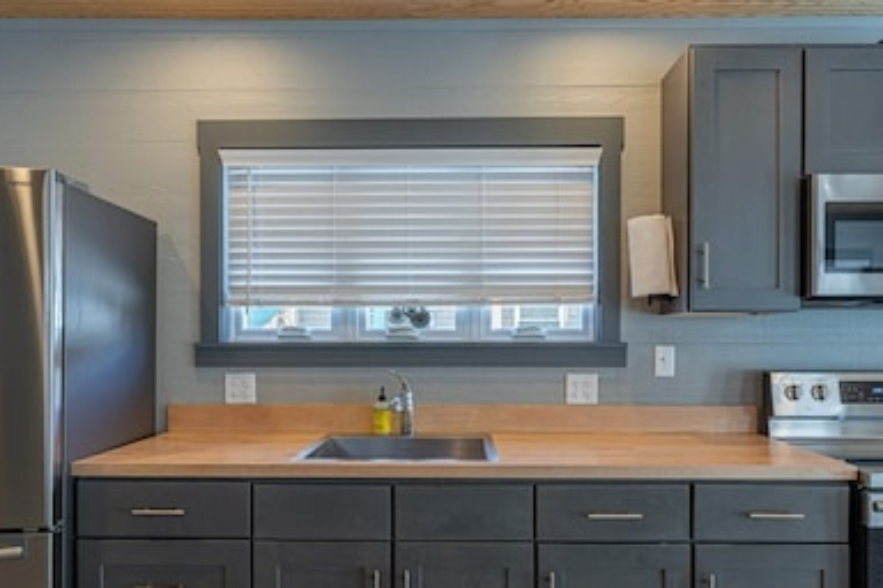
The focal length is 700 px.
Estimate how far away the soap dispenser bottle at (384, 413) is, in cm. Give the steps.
Opposite edges: (384, 386), (382, 435)
Physical span ≈ 18.9 cm
Apparent span = sqrt((384 - 382)^2 + (435 - 386)^2) = 49 px
Depth = focal length * physical span / apparent span = 700 * 18.9 / 49 = 270.0 cm
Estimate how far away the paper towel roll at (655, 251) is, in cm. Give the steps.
Opposite edges: (648, 214), (654, 296)
Physical span ≈ 29.3 cm
Apparent span = sqrt((654 - 648)^2 + (296 - 214)^2) = 82 px
Depth = focal length * physical span / apparent span = 700 * 29.3 / 82 = 250.1 cm
